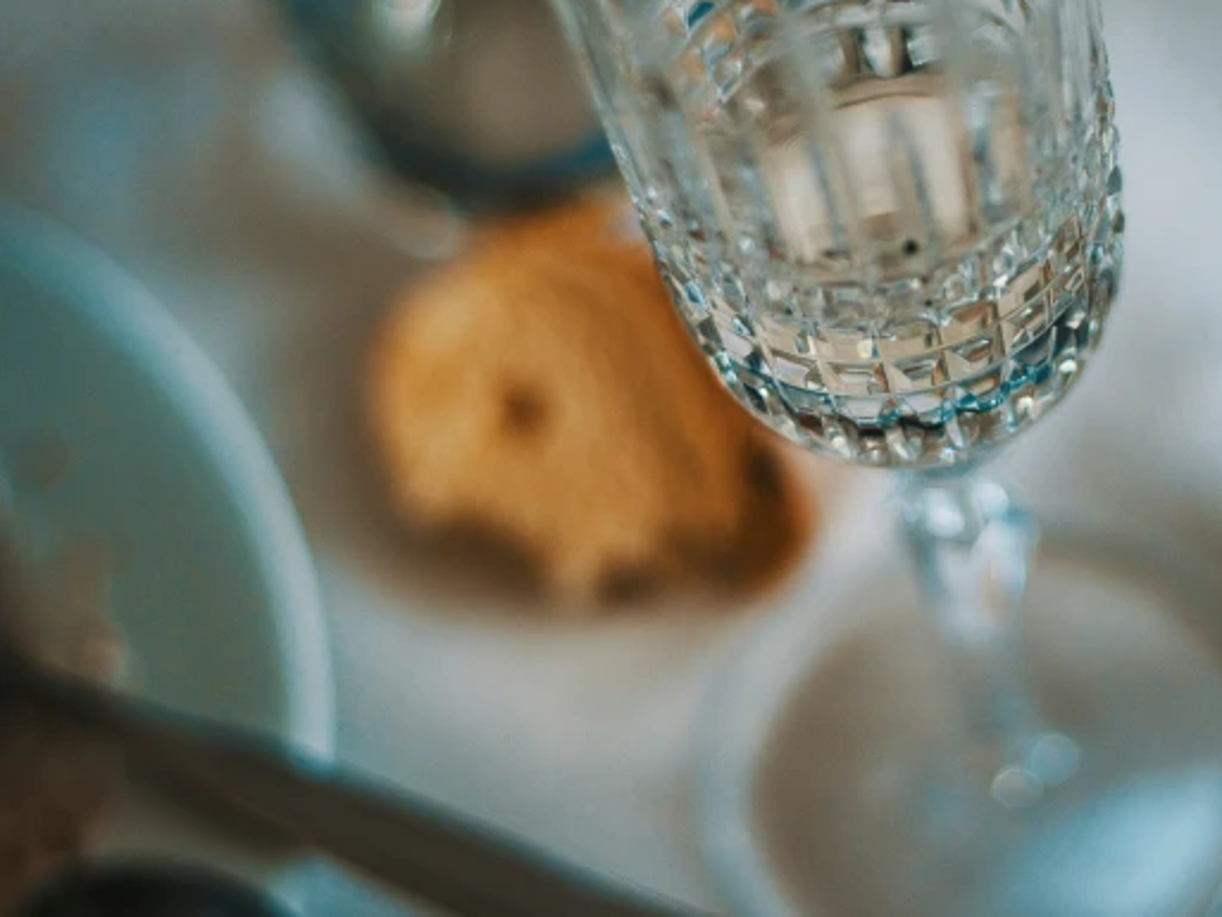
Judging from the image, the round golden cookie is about 5.6 cm long.
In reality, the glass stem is 1.0 cm wide.
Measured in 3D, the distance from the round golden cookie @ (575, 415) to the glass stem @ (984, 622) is 5.6 cm.
